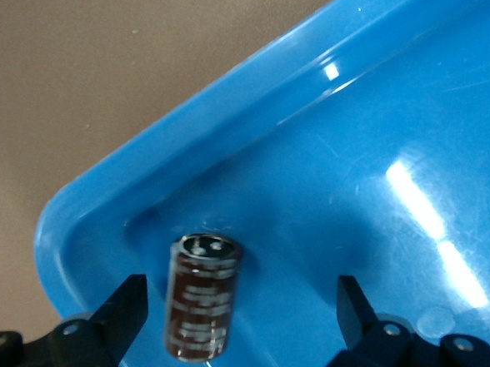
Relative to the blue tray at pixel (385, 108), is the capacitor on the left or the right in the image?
left

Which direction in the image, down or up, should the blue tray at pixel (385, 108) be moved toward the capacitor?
down

